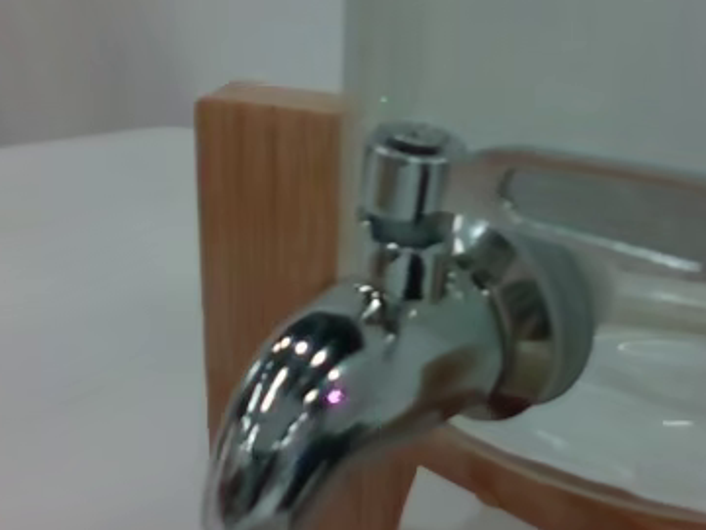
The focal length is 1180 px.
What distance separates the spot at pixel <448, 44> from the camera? 18.5 centimetres
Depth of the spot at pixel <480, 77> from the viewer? 18.4 centimetres
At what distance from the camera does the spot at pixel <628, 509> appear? 19.0 centimetres
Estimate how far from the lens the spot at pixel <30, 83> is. 88.0 centimetres
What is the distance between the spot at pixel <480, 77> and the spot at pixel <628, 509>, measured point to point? 7.4 centimetres
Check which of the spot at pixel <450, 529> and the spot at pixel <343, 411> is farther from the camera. the spot at pixel <450, 529>
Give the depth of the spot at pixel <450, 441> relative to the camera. 20.8 centimetres
